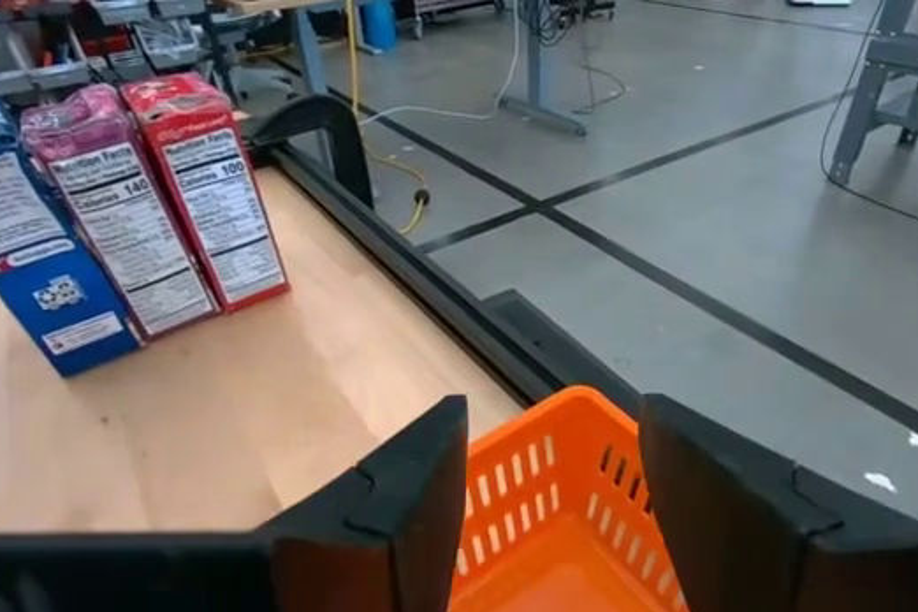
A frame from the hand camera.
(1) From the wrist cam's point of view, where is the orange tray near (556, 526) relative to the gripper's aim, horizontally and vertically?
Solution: 1.2cm right / 9.3cm down
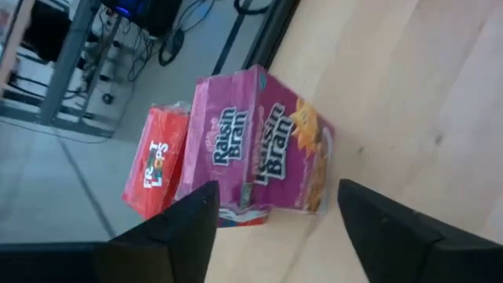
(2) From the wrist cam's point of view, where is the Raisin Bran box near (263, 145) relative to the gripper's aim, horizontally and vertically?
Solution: 0.5cm left / 0.8cm up
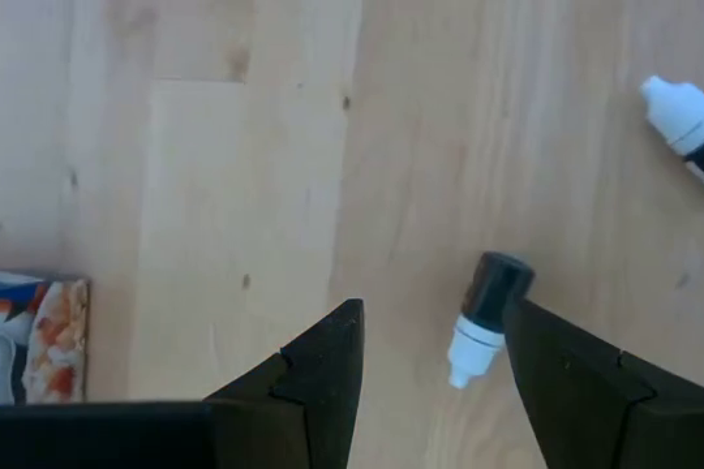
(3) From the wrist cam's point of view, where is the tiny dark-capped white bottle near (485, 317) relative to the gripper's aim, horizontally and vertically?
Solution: 2.1cm right / 1.7cm down
